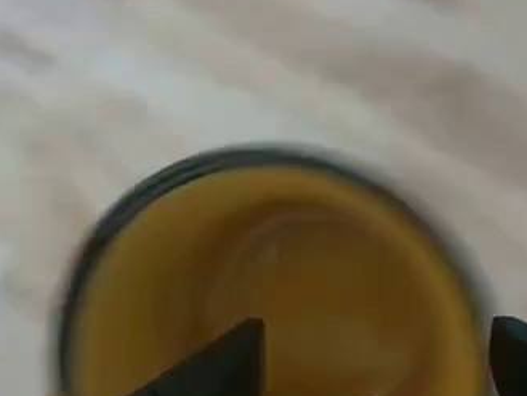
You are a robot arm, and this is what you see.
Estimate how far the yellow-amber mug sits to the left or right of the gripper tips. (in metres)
left by 0.039 metres

